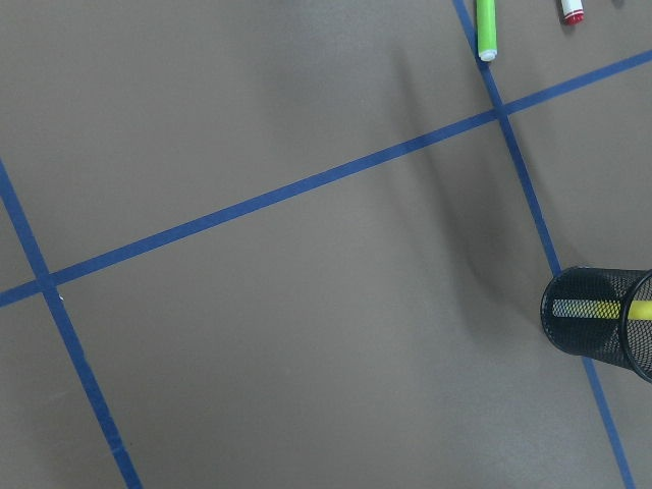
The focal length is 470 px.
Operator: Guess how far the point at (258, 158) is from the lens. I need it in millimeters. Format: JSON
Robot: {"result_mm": 382}
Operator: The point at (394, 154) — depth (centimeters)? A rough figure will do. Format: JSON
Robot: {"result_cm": 40}
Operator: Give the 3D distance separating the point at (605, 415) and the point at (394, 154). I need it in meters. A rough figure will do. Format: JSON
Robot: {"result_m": 0.32}
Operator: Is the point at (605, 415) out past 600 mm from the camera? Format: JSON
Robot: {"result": false}
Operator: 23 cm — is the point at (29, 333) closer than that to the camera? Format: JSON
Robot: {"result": false}
